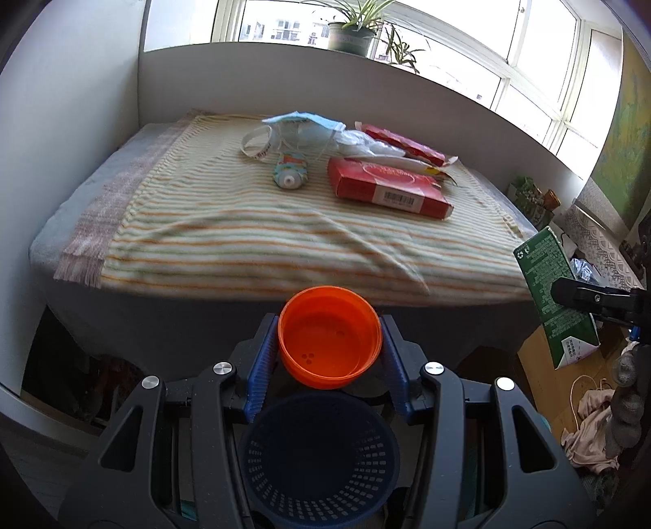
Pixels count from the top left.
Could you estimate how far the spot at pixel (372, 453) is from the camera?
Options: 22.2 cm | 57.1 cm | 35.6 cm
35.6 cm
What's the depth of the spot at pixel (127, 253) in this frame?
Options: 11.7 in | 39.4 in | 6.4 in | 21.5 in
6.4 in
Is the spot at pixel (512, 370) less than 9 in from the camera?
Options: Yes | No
No
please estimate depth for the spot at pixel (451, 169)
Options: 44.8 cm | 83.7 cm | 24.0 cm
44.8 cm
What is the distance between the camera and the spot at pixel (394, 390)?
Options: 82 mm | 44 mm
82 mm
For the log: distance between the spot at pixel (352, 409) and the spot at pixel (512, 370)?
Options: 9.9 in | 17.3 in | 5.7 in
17.3 in
